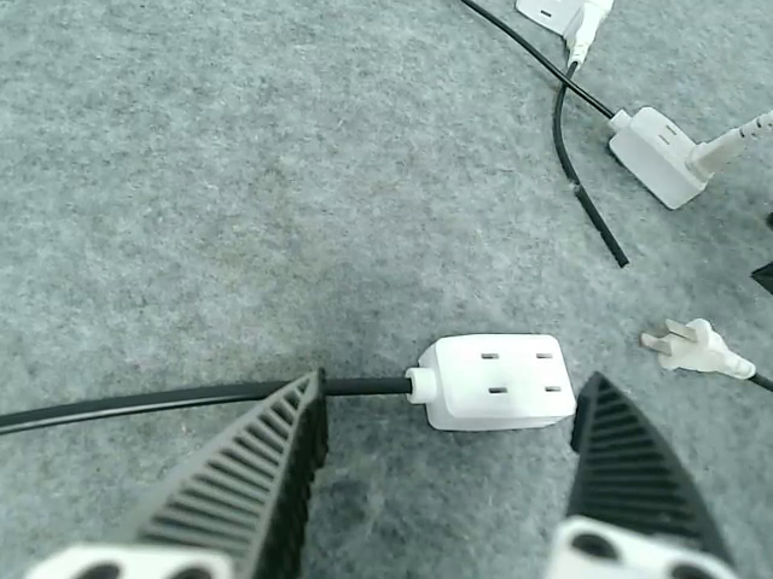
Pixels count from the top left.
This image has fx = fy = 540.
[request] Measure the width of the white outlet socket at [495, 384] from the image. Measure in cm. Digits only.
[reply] 3.2
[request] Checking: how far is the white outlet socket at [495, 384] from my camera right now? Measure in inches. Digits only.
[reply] 7.0
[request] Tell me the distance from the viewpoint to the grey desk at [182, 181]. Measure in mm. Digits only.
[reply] 199
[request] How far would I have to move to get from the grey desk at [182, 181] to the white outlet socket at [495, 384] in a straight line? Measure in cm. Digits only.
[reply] 13.2
